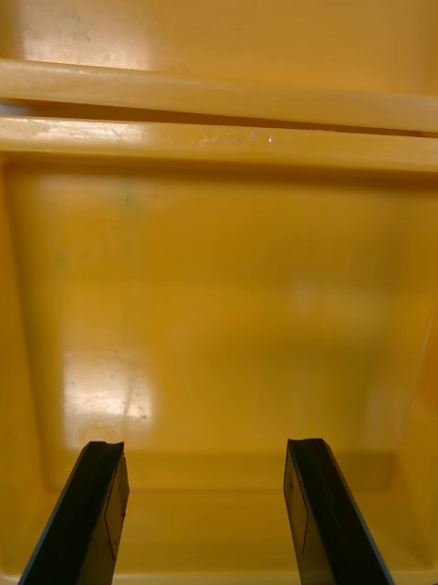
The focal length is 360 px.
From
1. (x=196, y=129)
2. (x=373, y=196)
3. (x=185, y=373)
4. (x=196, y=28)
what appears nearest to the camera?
(x=196, y=129)

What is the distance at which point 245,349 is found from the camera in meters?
0.268

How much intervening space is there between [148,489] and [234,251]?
219 millimetres

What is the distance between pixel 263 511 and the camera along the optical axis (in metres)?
0.294

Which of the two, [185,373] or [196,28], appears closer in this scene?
[196,28]

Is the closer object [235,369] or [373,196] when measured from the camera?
[373,196]

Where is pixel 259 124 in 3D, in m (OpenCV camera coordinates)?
(0.022, -0.072, 0.162)

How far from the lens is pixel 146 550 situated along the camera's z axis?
0.259m

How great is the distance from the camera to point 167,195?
231 millimetres

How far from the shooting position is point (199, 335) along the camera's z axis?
263mm

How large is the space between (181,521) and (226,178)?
0.863ft

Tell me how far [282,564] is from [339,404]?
121 millimetres

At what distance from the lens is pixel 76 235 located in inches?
9.32

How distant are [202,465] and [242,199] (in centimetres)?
22.0

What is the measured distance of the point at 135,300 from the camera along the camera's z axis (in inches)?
9.94

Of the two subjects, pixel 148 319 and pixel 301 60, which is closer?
pixel 301 60

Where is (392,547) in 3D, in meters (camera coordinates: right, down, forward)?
(0.141, 0.204, 0.275)

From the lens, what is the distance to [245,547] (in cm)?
26.5

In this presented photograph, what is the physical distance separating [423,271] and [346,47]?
0.156 metres

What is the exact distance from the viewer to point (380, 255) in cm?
24.9

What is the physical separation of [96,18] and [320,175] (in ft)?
0.519

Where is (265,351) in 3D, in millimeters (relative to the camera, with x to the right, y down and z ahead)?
(41, 51, 269)

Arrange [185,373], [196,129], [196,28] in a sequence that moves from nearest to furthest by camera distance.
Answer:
[196,129] → [196,28] → [185,373]
